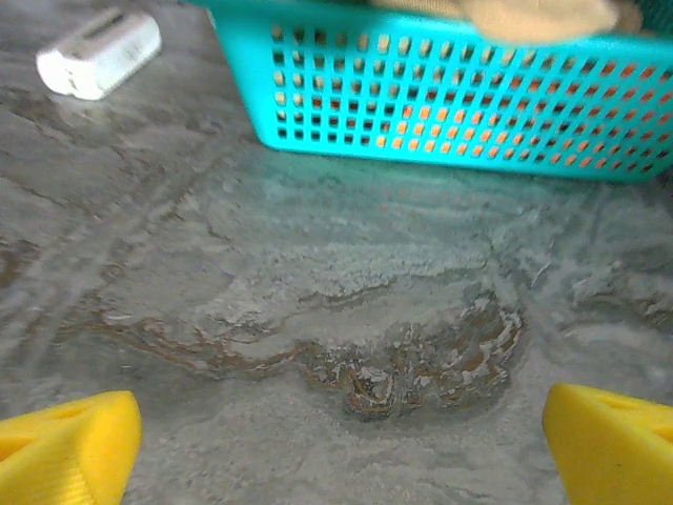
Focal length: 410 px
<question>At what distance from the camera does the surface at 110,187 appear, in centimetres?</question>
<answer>approximately 24.4 cm</answer>
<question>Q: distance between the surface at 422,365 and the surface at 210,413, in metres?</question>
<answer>approximately 0.094 m</answer>
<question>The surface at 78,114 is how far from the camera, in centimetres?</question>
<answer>approximately 28.9 cm</answer>
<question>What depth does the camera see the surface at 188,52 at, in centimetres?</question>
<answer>approximately 36.5 cm</answer>
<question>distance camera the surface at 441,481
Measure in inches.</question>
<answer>approximately 6.2 in</answer>
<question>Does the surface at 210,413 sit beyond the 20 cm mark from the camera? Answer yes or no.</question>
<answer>no</answer>
